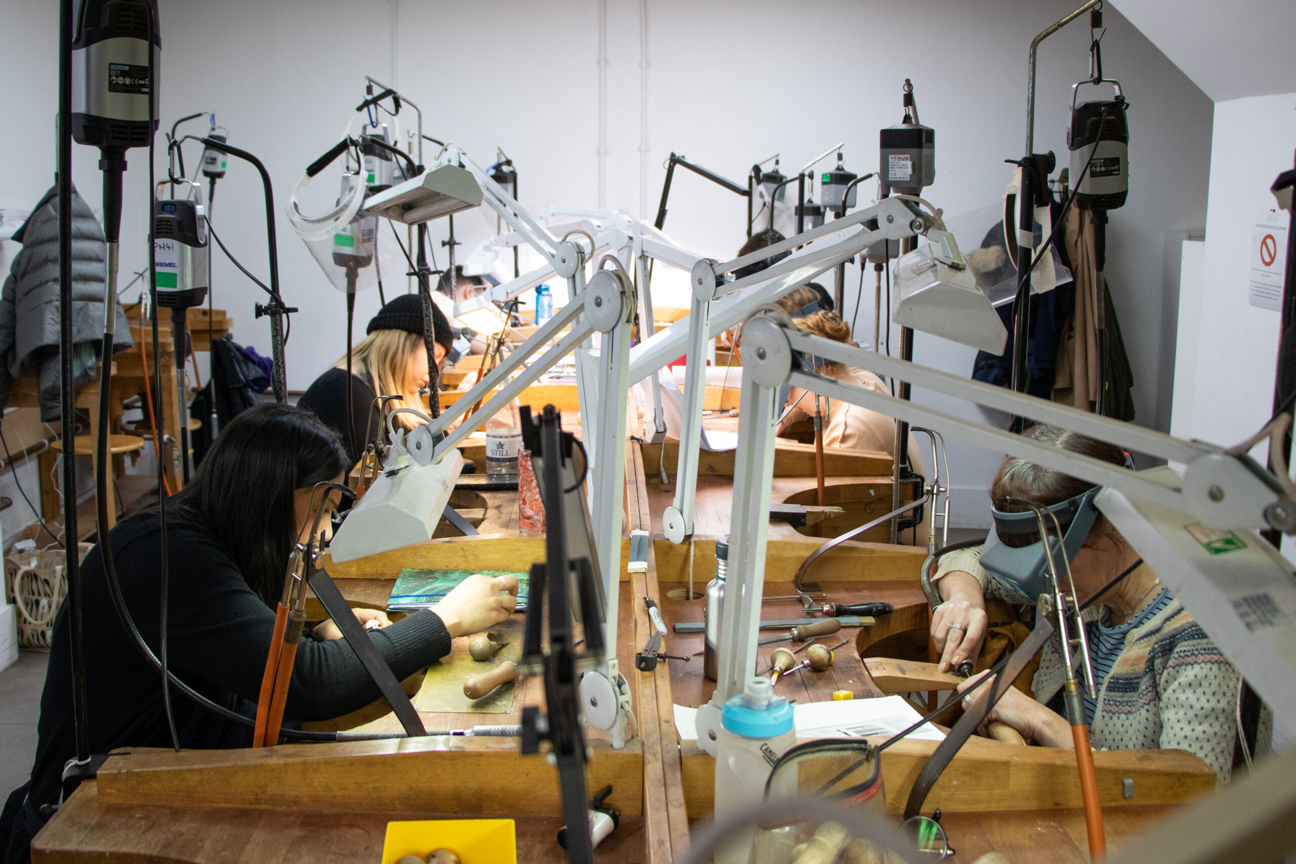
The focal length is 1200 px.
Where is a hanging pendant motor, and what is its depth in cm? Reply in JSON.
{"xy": [1098, 136], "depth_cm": 177.4}
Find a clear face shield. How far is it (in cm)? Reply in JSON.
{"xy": [346, 223], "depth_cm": 211.0}
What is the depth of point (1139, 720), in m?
1.334
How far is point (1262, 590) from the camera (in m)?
0.734
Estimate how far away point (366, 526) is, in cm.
113.8
